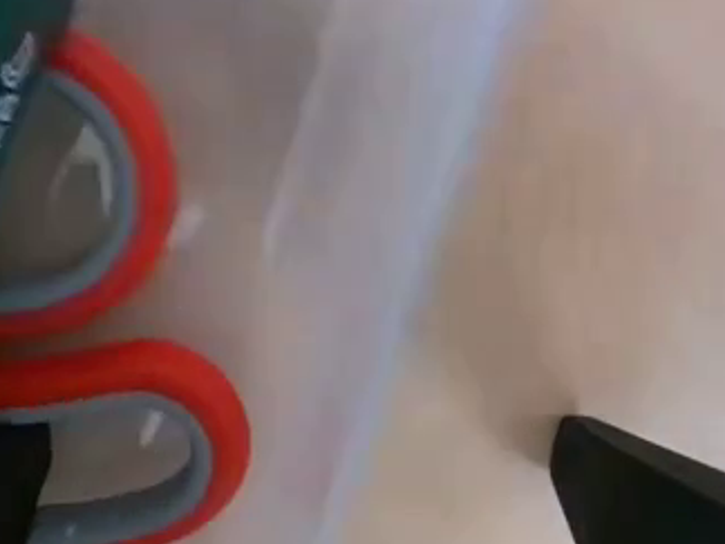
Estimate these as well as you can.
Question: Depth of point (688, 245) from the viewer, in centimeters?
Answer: Point (688, 245) sits about 10.6 cm away.

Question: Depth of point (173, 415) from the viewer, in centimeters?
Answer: Point (173, 415) sits about 9.9 cm away.

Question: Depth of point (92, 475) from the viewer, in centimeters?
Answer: Point (92, 475) sits about 10.6 cm away.

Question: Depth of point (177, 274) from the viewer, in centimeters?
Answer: Point (177, 274) sits about 9.8 cm away.

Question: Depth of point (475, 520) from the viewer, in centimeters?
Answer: Point (475, 520) sits about 11.6 cm away.

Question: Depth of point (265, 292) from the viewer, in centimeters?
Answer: Point (265, 292) sits about 10.0 cm away.

